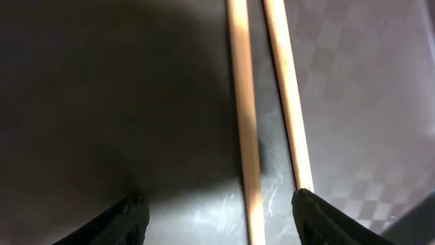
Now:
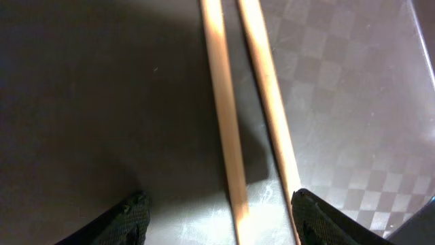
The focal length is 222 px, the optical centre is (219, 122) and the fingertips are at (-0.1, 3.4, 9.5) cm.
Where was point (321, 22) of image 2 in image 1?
[336, 17]
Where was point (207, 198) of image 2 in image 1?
[221, 184]
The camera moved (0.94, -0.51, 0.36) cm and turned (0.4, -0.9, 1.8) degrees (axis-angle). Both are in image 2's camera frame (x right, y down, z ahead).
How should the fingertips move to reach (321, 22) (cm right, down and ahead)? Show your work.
In image 1: (336, 17)
Lens distortion: small
Without the rotation = (336, 17) rotated by (-0.4, 0.9, -1.8) degrees = (337, 14)
Disparity in x = 337 − 321 = 16 px
Pixels from centre = 337 − 219 = 118 px
Depth = (focal length × move right − pixels from centre × move ahead) ÷ disparity = (222 × 0.94 − 118 × 0.36) ÷ 16 = (208.68 − 42.48) ÷ 16 = 166.2 ÷ 16 = 10.4 cm
Right of the camera = (x − centre x) × depth ÷ focal length = (321 − 219) × 10.4 ÷ 222 = 4.8 cm
Down from the camera = (y − centre y) × depth ÷ focal length = (22 − 122) × 10.4 ÷ 222 = -4.7 cm
From the fingertips = (right, down, depth) − fingertips = (4.8, -4.7, 10.4) − (-0.1, 3.4, 9.5) = (4.9, -8.1, 0.9) cm
Between the fingers? no
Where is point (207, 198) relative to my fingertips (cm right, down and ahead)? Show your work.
In image 1: (221, 184)
Lens distortion: small
Without the rotation = (221, 184) rotated by (-0.4, 0.9, -1.8) degrees = (226, 186)
Disparity in x = 226 − 207 = 19 px
Pixels from centre = 226 − 219 = 7 px
Depth = (focal length × move right − pixels from centre × move ahead) ÷ disparity = (222 × 0.94 − 7 × 0.36) ÷ 19 = (208.68 − 2.52) ÷ 19 = 206.16 ÷ 19 = 10.9 cm
Right of the camera = (x − centre x) × depth ÷ focal length = (207 − 219) × 10.9 ÷ 222 = -0.6 cm
Down from the camera = (y − centre y) × depth ÷ focal length = (198 − 122) × 10.9 ÷ 222 = 3.7 cm
From the fingertips = (right, down, depth) − fingertips = (-0.6, 3.7, 10.9) − (-0.1, 3.4, 9.5) = (-0.5, 0.3, 1.4) cm
Between the fingers? maybe
